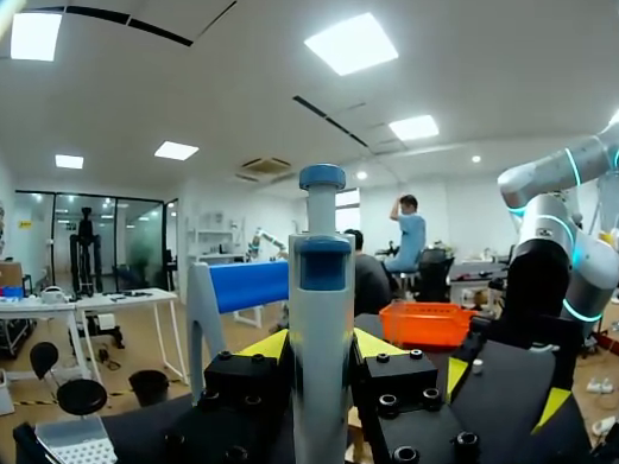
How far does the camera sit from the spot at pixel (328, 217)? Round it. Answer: 9 cm
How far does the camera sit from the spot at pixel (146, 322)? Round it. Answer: 305 cm
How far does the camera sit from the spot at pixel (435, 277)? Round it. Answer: 173 cm
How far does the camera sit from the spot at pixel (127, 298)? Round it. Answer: 135 cm
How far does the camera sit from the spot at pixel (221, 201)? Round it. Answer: 510 cm
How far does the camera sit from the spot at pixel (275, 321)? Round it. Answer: 346 cm
